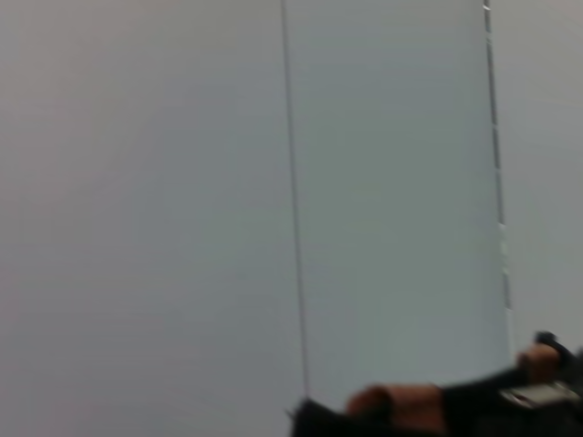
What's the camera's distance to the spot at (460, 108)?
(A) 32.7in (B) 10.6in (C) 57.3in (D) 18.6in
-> (A) 32.7in
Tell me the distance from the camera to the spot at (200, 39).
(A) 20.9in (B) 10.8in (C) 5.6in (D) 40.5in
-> (A) 20.9in
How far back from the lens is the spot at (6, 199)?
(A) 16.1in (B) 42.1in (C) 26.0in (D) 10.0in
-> (A) 16.1in
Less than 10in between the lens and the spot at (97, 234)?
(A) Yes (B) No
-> (B) No
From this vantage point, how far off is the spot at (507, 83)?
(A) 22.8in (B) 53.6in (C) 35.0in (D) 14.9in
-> (C) 35.0in
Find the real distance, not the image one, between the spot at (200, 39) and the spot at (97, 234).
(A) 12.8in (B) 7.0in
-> (B) 7.0in
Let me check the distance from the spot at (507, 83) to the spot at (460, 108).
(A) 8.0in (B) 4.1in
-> (B) 4.1in
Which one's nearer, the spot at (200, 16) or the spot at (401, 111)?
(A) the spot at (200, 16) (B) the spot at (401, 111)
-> (A) the spot at (200, 16)
